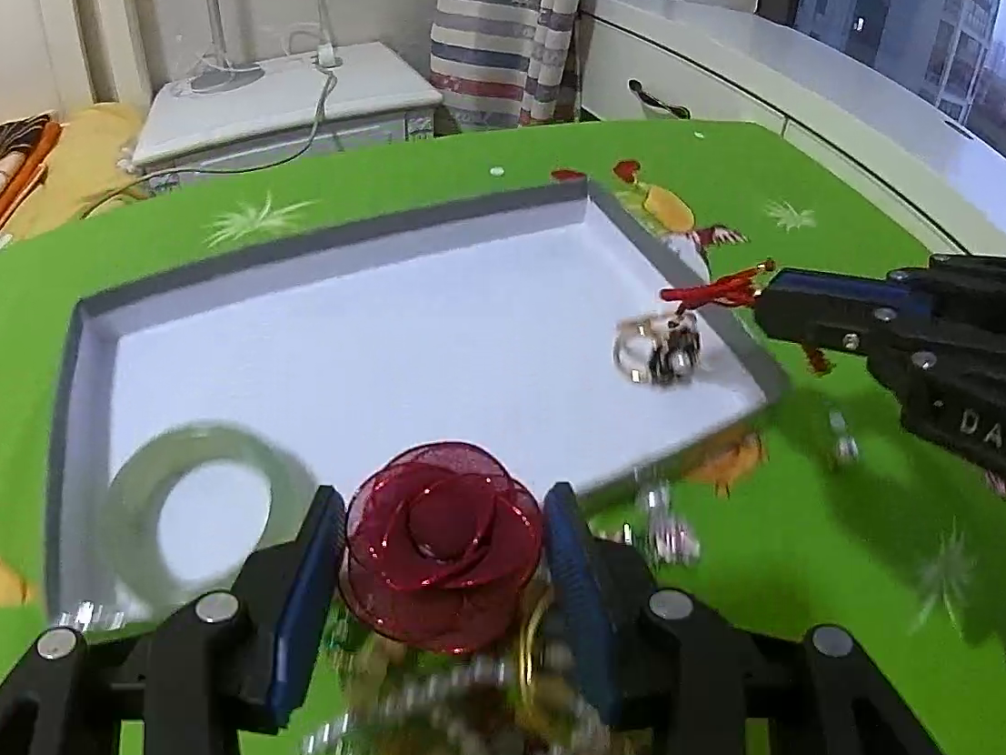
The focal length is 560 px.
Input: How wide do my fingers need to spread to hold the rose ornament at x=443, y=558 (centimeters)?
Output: 3.9
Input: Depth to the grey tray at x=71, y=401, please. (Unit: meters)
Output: 0.204
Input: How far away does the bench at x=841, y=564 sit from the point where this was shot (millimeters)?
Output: 179
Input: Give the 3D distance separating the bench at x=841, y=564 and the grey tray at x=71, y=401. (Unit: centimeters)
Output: 33.5
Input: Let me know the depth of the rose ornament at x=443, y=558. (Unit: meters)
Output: 0.105
